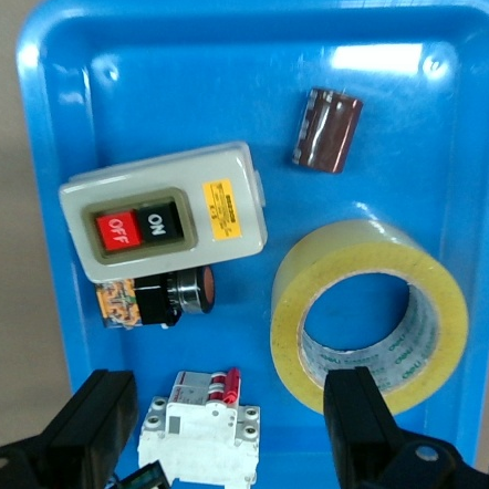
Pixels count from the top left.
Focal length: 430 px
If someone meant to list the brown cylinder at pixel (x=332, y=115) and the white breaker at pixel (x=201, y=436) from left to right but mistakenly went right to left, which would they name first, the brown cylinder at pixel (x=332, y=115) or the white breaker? the brown cylinder
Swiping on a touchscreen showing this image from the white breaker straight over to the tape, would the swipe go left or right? right
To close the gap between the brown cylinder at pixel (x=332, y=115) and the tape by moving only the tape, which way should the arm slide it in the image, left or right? left
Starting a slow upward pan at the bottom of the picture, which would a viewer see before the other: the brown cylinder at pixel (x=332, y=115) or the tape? the tape
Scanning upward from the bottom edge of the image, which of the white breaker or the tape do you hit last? the tape
